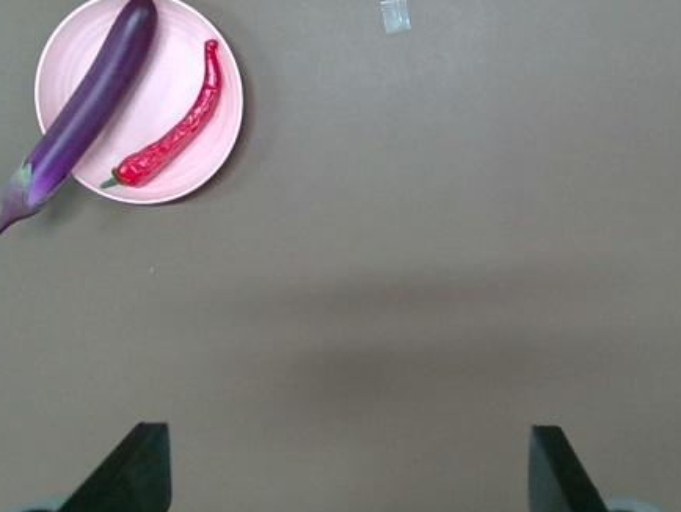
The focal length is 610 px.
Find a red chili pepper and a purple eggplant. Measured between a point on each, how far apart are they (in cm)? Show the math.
Red chili pepper: at (140, 165), depth ≈ 58.0 cm
Purple eggplant: at (123, 55), depth ≈ 55.3 cm
Offset across the image ≈ 9.9 cm
Depth offset = 58.0 - 55.3 = 2.7 cm
Straight-line distance = √(offset across the image² + depth offset²) = √(9.9² + 2.7²) = 10.3 cm
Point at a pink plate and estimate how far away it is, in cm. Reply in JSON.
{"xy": [168, 87], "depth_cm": 58.8}
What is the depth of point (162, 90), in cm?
58.9
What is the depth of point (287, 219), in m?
0.605
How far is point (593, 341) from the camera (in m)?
0.610
